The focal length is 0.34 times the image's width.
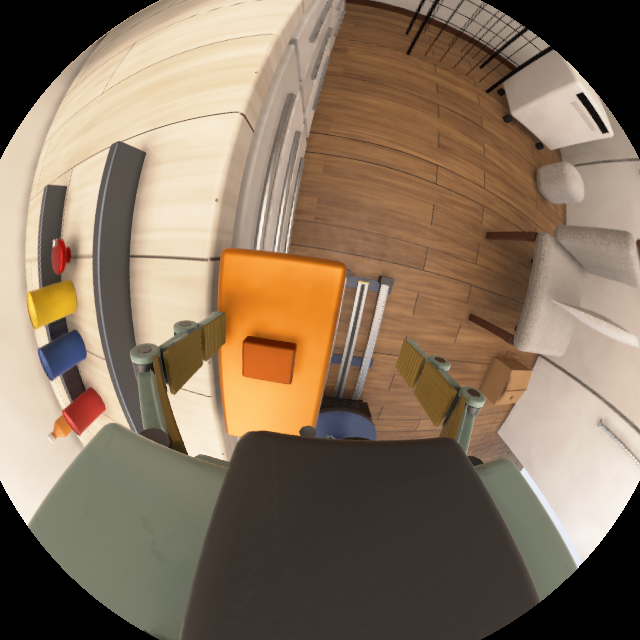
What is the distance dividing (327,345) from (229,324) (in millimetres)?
97

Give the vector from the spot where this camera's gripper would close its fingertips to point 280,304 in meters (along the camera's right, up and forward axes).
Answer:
(-0.030, 0.035, -0.012)

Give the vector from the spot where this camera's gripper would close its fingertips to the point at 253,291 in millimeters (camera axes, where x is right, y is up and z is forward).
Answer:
(-54, 46, -16)

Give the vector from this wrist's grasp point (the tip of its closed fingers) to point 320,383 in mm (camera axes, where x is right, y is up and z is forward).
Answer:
(6, -45, 14)

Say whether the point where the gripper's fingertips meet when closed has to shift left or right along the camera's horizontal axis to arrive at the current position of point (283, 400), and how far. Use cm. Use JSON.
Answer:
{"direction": "left", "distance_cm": 3.4}

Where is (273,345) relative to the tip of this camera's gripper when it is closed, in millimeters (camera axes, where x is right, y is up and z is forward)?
(-36, -2, -16)

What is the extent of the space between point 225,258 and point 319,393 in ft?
0.543

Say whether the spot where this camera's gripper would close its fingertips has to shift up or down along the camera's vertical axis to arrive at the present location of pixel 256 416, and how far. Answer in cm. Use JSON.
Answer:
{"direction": "down", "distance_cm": 9.5}

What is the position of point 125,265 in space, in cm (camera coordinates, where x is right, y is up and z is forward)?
(-25.0, 7.0, 19.1)

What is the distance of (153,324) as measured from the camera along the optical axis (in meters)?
0.224

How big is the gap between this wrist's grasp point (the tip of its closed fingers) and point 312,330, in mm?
12

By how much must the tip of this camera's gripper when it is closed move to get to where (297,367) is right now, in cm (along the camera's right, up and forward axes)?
(-1.7, -2.7, 0.7)

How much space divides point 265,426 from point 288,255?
0.654ft

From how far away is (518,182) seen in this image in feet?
2.788

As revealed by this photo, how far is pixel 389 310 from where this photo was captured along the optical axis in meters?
1.143

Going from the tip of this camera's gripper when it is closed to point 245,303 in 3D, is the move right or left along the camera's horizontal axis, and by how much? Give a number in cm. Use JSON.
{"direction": "left", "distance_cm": 6.3}

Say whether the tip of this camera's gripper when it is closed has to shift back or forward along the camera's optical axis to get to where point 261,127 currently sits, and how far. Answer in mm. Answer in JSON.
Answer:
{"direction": "forward", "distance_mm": 70}

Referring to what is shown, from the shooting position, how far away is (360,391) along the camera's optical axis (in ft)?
4.125

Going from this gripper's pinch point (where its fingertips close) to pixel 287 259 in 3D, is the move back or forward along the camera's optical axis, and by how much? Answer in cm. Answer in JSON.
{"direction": "back", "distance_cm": 2.4}

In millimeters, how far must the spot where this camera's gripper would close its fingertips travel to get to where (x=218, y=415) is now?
201
